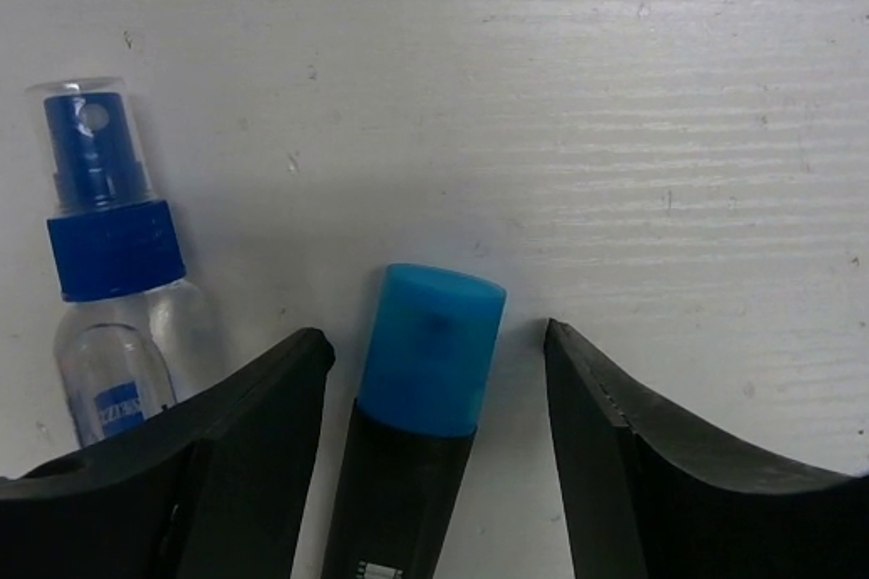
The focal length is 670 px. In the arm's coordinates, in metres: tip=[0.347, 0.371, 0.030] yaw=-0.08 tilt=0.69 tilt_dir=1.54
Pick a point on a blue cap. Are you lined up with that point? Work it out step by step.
Blue cap: pixel (438, 316)
Where the gripper would land if lowered vertically: (434, 340)
Offset right in the picture ≈ 0.002 m
Offset up in the picture ≈ 0.009 m
Picture right, in the arm's axes = (cos(yaw), sin(yaw)) = (cos(-0.08), sin(-0.08)) = (0.997, -0.080)
Picture up, in the arm's axes = (-sin(yaw), cos(yaw)) = (0.080, 0.997)
Move = offset right × picture right + offset up × picture up = 0.002 × (0.997, -0.080) + 0.009 × (0.080, 0.997) = (0.003, 0.009) m
Target = tip + move = (0.347, 0.371) + (0.003, 0.009) = (0.350, 0.380) m
Length of the move = √(0.003² + 0.009²) = 0.009 m
Lined up (within 0.02 m)? 0.009 < 0.02, so yes
